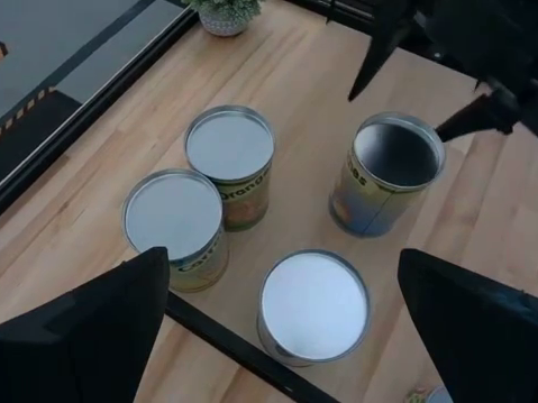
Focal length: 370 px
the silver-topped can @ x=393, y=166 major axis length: 0.11 m
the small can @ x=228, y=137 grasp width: 0.05 m
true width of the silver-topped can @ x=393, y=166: 0.06 m
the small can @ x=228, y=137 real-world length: 0.10 m
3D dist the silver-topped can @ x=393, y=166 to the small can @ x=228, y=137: 0.13 m
